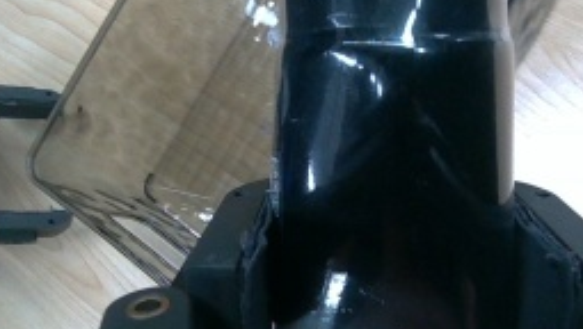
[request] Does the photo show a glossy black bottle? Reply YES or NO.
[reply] YES
